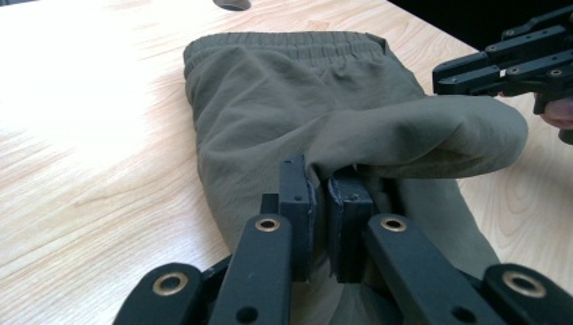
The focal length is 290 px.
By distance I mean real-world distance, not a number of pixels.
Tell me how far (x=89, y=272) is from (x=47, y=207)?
0.053 meters

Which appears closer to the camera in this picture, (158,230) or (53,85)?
(158,230)

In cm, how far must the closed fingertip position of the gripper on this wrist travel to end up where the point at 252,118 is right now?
9.9

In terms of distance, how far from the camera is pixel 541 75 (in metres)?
0.198

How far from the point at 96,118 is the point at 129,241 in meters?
0.110

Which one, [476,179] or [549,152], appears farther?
[549,152]

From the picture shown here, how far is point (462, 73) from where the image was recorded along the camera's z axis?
23.4 cm

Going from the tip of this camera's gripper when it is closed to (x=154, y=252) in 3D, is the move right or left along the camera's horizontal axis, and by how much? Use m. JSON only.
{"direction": "left", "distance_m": 0.090}

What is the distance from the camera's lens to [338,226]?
8.0cm

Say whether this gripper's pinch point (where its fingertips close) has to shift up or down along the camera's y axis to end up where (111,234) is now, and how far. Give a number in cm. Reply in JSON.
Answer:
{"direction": "down", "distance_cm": 3.7}

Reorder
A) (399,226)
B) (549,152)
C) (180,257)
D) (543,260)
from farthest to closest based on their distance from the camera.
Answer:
(549,152) → (543,260) → (180,257) → (399,226)

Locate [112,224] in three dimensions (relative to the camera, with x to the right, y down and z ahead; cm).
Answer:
(-10.9, 3.8, 18.3)

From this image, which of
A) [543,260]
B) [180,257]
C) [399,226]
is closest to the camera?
[399,226]

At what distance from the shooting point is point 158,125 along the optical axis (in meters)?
0.237

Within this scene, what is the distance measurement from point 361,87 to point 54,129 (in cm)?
25.5

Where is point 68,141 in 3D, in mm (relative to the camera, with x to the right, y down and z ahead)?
(-158, -15, 210)

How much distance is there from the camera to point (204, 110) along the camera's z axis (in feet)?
0.734

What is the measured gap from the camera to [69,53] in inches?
10.41

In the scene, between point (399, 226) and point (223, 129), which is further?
point (223, 129)

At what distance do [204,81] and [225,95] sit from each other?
0.025m

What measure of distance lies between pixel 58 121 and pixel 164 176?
3.69 inches

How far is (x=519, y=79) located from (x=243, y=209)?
0.208 meters

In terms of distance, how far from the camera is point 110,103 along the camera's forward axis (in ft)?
0.785

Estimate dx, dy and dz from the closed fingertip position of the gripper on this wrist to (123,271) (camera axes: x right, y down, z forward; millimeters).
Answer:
(-103, 55, 54)

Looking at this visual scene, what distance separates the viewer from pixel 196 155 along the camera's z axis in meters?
0.227

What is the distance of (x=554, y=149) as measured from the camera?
12.99 inches

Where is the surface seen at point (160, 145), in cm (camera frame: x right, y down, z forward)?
(-9.7, -1.3, 22.5)
